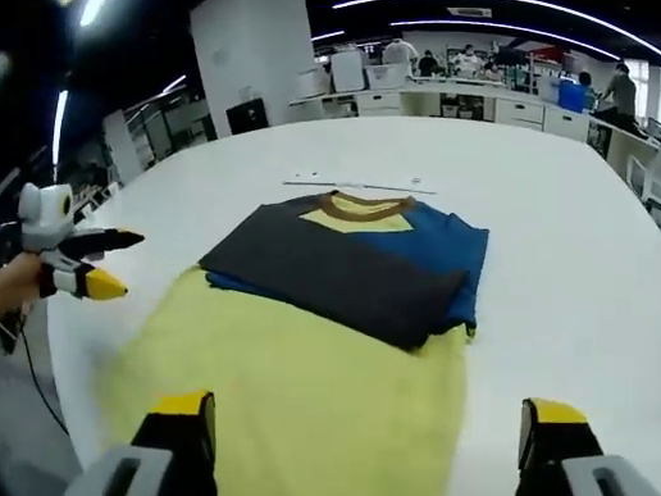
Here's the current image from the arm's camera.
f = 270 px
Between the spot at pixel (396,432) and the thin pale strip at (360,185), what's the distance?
~37.5cm

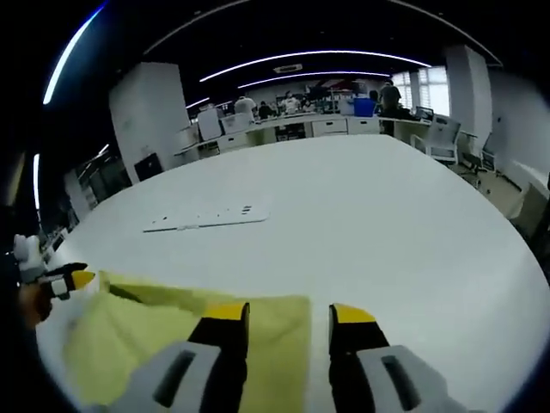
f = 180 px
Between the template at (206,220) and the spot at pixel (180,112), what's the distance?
~331.6cm

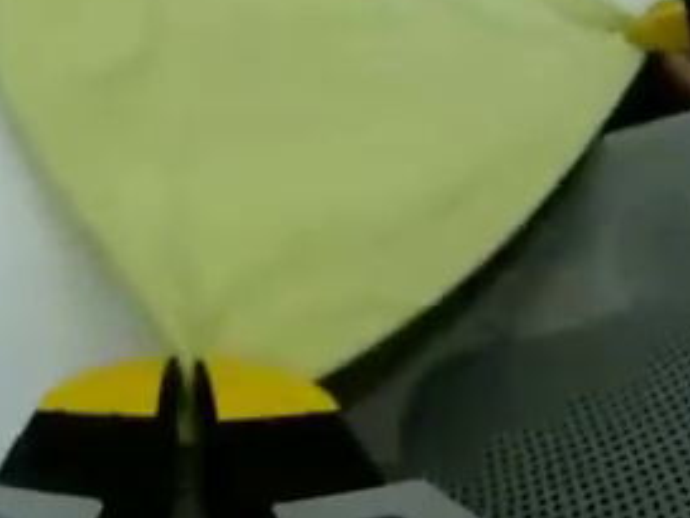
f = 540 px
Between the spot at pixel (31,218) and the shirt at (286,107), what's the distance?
~9.1cm

